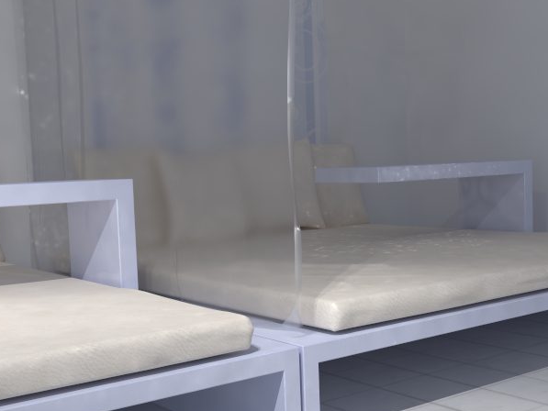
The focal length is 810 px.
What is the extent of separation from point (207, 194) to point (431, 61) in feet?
9.72

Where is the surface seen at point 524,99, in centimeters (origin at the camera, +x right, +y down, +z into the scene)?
(139, -59, 457)

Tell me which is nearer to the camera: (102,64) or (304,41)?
(102,64)

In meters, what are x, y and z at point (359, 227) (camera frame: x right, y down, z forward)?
(0.48, 0.13, 4.56)

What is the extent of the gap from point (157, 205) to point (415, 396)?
1.06 metres

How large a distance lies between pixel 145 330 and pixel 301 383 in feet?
1.58

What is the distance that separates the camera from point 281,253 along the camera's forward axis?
2248 mm

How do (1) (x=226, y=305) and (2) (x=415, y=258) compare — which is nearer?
(1) (x=226, y=305)

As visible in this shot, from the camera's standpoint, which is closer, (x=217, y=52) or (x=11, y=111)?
(x=217, y=52)

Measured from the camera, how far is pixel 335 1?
5.01 metres

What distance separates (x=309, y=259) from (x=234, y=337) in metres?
1.21

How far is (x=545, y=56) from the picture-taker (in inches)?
175

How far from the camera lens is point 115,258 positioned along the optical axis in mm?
2737

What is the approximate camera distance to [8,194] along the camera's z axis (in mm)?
2477

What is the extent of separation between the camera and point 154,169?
267 centimetres

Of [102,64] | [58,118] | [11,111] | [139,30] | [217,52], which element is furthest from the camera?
[11,111]

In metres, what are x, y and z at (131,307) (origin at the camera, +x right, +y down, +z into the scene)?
(-0.39, 0.28, 2.22)

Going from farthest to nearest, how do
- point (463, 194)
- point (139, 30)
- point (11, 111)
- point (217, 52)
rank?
point (463, 194)
point (11, 111)
point (139, 30)
point (217, 52)

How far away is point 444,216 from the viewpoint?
200 inches

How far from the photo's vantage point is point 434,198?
5.13m

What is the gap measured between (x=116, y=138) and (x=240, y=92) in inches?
30.9

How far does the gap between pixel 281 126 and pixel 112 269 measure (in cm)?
94

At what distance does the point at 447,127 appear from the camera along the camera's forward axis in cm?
501
